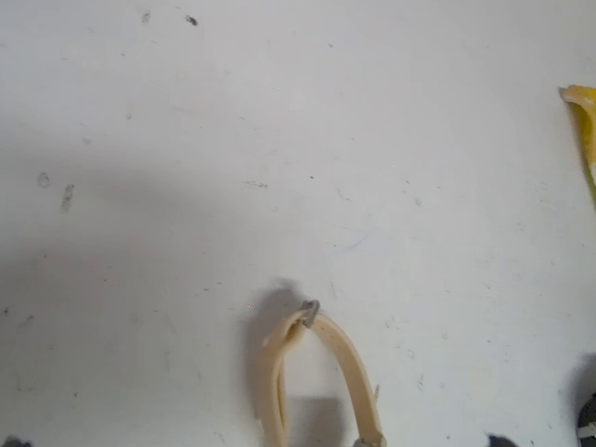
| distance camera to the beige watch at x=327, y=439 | 0.204 m. |
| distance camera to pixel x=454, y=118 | 0.322 m. |
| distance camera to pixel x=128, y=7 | 0.210 m. |
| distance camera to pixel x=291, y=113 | 0.245 m. |
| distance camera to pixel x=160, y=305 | 0.180 m. |
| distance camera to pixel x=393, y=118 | 0.288 m. |
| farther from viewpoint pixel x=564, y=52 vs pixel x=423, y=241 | Pixel x=564, y=52. |
